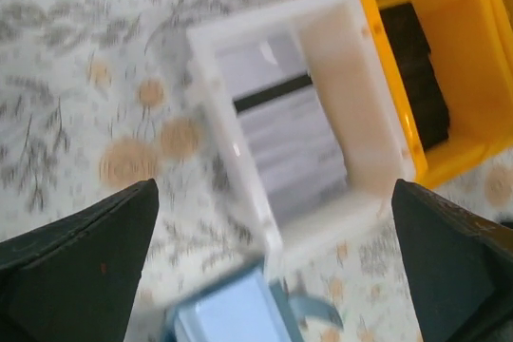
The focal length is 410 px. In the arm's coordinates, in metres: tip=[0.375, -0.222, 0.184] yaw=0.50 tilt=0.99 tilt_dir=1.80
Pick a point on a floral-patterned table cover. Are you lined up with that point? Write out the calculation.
Floral-patterned table cover: pixel (42, 0)
Spot straight below the gripper: (190, 178)
Offset right in the picture ≈ -0.103 m
Offset up in the picture ≈ 0.119 m
Picture right, in the arm's axes = (cos(yaw), sin(yaw)) = (cos(0.50), sin(0.50)) = (0.878, 0.479)
Picture up, in the arm's axes = (-sin(yaw), cos(yaw)) = (-0.479, 0.878)
Move = offset right × picture right + offset up × picture up = -0.103 × (0.878, 0.479) + 0.119 × (-0.479, 0.878) = (-0.147, 0.055) m
Target = tip + move = (0.375, -0.222) + (-0.147, 0.055) = (0.228, -0.167) m
Distance to move = √((-0.147)² + 0.055²) = 0.157 m
Lined up (within 0.02 m)? 0.157 ≥ 0.02, so no
